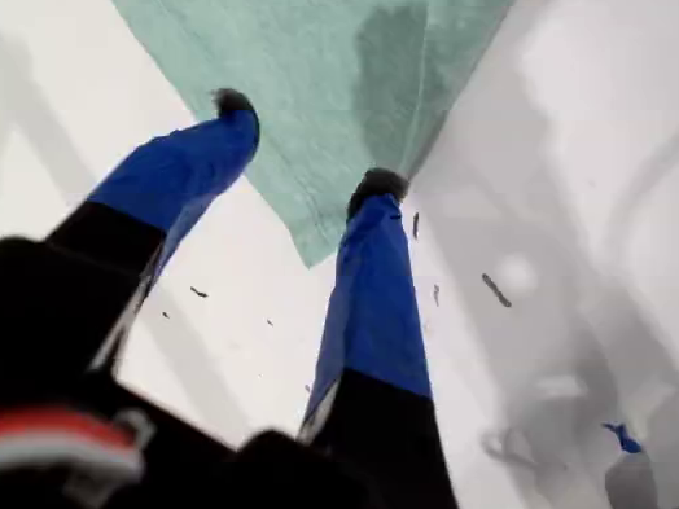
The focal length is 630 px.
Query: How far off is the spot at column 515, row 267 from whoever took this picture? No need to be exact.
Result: roughly 23 cm
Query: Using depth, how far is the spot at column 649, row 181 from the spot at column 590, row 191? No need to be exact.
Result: roughly 2 cm
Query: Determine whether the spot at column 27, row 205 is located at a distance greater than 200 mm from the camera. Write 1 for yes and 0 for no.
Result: 1
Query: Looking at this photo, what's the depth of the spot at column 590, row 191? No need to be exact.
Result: roughly 21 cm
